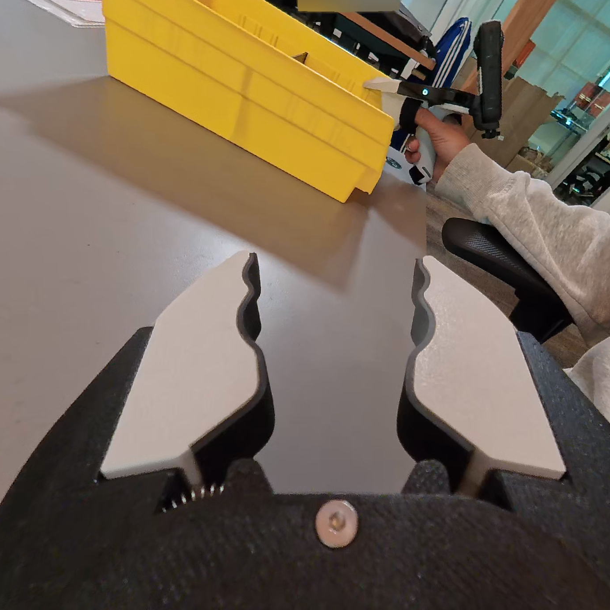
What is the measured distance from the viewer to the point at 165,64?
0.33 meters

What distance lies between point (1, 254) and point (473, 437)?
22.9 cm

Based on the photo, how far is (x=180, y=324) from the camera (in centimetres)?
9.6

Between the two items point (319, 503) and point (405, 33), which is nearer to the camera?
point (319, 503)

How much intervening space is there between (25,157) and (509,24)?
9.505 ft

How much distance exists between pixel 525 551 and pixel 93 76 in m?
0.45

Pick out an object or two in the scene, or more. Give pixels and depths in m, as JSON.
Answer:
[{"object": "black chair armrest", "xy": [493, 260], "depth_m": 0.373}, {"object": "grey table", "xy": [33, 223], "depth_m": 0.214}, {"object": "grey sleeve", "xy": [562, 237], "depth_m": 0.373}, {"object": "yellow plastic bin", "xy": [216, 76], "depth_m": 0.323}]

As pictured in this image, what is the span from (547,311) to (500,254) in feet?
0.28

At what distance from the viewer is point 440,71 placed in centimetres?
160.2

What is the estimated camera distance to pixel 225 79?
323mm

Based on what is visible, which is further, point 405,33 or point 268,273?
point 405,33

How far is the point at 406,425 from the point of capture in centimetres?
7.6

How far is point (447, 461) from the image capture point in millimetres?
68

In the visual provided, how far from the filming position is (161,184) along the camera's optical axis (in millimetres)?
280

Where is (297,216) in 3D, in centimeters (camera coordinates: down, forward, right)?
(-8.3, 32.8, -0.5)

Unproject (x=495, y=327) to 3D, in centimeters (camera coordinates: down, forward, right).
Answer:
(0.6, 8.6, 4.8)

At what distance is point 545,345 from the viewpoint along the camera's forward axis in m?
1.34

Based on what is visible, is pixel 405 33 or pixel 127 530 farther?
pixel 405 33
